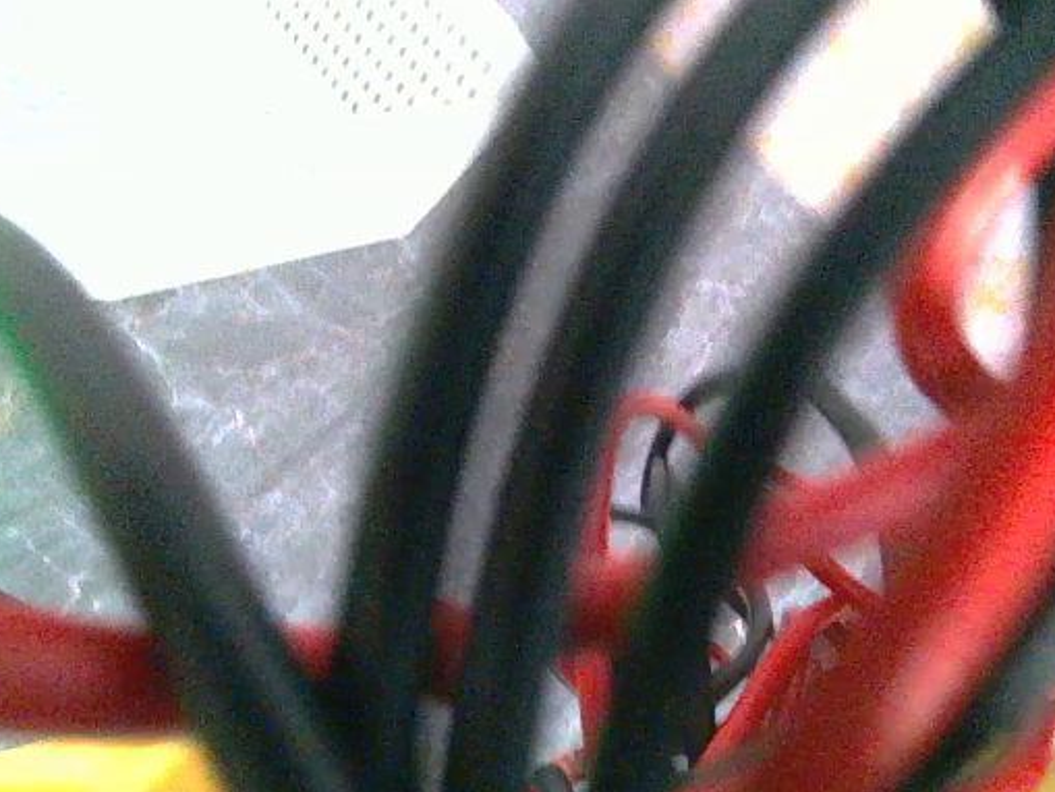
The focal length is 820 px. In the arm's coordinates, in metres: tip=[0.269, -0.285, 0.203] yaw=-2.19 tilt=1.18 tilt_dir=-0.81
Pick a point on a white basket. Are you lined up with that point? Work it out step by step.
White basket: pixel (179, 77)
Spot straight below the gripper: (530, 732)
Gap right in the picture: about -0.122 m
Gap up in the picture: about 0.377 m
Picture right, in the arm's axes = (cos(yaw), sin(yaw)) = (cos(-2.19), sin(-2.19)) = (-0.580, -0.814)
Picture up, in the arm's axes = (-sin(yaw), cos(yaw)) = (0.814, -0.580)
Move = gap right * picture right + gap up * picture up = -0.122 * (-0.580, -0.814) + 0.377 * (0.814, -0.580) = (0.378, -0.119) m
New position = tip + move = (0.269, -0.285) + (0.378, -0.119) = (0.647, -0.404) m
Distance to move = sqrt(0.378^2 + (-0.119)^2) = 0.396 m
Lined up (within 0.02 m)? 0.396 >= 0.02, so no
